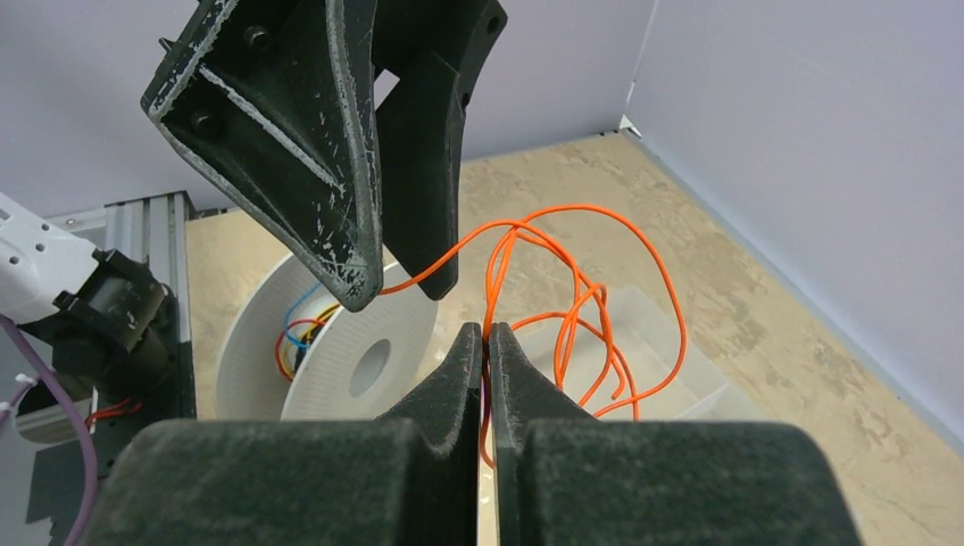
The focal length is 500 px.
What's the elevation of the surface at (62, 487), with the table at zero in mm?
Approx. 0 millimetres
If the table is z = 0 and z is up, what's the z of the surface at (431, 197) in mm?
Approx. 338 millimetres
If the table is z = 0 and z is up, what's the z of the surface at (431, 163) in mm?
Approx. 347 millimetres
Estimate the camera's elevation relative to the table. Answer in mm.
Approx. 461 millimetres
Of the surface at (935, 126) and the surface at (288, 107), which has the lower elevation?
The surface at (935, 126)
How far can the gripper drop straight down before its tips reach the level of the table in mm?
Approx. 339 millimetres
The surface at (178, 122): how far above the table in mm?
Approx. 379 millimetres
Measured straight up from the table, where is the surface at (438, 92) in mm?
Approx. 366 millimetres
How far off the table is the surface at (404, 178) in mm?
Approx. 340 millimetres
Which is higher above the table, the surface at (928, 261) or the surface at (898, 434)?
The surface at (928, 261)
